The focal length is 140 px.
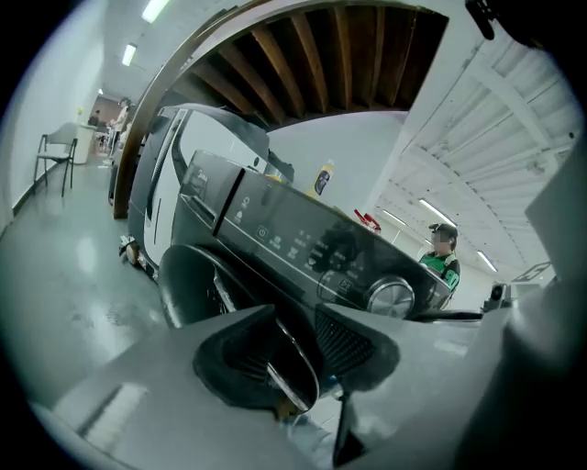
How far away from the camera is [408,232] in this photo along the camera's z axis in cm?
355.4

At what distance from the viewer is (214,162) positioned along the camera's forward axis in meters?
0.227

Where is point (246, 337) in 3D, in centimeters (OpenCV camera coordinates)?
(-2.7, 5.6, 6.4)

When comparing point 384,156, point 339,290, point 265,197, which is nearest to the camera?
point 339,290

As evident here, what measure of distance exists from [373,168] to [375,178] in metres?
0.105

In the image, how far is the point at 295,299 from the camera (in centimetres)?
18.8

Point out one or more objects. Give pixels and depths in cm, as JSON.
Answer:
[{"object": "silver knob", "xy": [390, 296], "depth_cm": 13.9}]

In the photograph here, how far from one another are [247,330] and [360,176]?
152.2 cm

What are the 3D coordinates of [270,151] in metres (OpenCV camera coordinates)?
(-0.211, -0.725, 1.074)

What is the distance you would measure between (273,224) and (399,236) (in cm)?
479.6

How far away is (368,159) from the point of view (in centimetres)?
119.8

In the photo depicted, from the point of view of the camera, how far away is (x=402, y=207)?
10.214 ft

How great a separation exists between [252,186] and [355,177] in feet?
4.462

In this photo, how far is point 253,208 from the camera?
20.0cm

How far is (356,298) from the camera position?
16.5 cm

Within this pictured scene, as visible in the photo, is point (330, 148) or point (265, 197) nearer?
point (265, 197)

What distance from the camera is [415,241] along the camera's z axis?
3.561 m

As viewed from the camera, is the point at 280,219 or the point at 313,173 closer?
the point at 280,219
